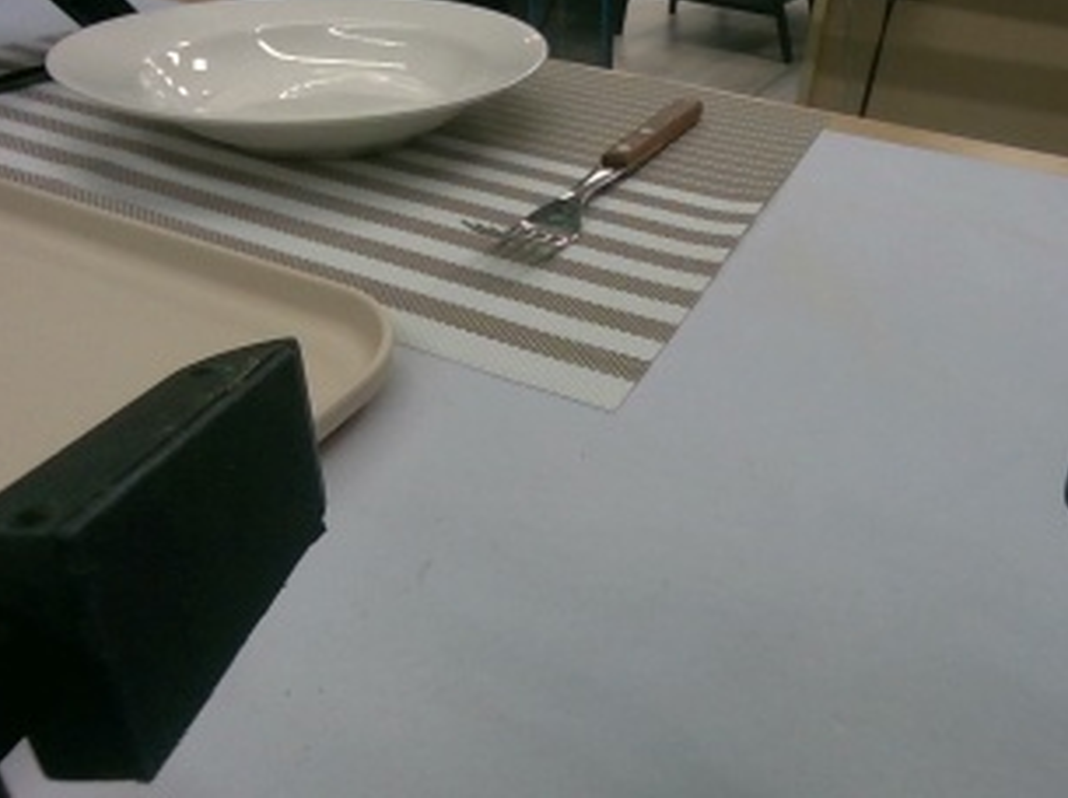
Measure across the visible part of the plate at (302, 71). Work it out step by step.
Real size ≈ 18.5 cm
Edge pixels: (54, 75), (526, 75)
Size in the image = 526 − 54 = 472 px
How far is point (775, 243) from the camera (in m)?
0.300
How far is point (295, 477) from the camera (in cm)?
7.8
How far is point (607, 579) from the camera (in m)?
0.165
